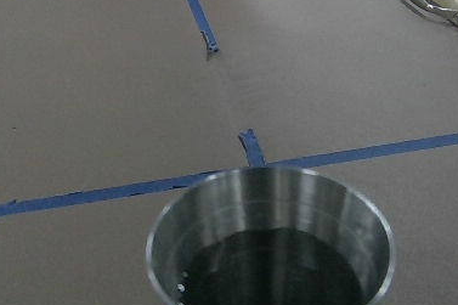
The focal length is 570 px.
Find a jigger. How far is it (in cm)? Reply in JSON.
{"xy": [270, 260], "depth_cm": 18.9}
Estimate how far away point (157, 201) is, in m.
0.302
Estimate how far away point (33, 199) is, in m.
0.307
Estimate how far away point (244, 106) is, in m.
0.383
